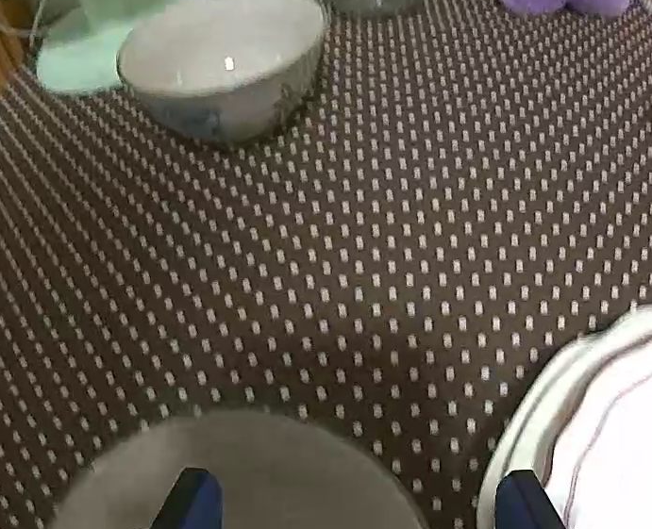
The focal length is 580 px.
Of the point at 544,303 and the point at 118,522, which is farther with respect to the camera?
the point at 544,303

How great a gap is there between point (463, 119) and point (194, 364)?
22.2 centimetres

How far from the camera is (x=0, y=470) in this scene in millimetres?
242

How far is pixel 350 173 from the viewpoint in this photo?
332mm

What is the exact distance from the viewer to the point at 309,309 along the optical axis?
279 mm

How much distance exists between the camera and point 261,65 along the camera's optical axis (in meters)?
0.36

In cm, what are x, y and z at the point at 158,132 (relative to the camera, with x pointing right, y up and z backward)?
(-11.3, 9.1, -37.8)

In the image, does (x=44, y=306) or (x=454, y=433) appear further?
(x=44, y=306)

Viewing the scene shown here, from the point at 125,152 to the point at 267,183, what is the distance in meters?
0.11

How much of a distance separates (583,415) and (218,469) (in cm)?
12.1

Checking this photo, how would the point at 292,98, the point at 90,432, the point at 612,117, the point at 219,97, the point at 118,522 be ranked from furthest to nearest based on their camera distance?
the point at 612,117 → the point at 292,98 → the point at 219,97 → the point at 90,432 → the point at 118,522

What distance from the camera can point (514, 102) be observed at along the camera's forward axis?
362mm

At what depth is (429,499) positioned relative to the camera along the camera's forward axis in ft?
0.72

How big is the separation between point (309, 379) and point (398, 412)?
43 millimetres

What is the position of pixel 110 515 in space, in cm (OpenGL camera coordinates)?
(-6.6, -7.4, -15.6)

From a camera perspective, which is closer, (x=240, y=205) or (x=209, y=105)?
(x=209, y=105)

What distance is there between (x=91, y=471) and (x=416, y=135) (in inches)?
10.47

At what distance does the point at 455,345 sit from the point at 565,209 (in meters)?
0.11

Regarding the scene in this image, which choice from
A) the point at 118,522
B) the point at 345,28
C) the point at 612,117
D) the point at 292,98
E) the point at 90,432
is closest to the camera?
the point at 118,522

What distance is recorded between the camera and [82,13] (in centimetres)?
46.7

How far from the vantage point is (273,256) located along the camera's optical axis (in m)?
0.30

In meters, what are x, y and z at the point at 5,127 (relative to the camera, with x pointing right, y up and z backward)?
(-0.260, 0.118, -0.414)

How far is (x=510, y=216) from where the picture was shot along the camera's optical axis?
305mm
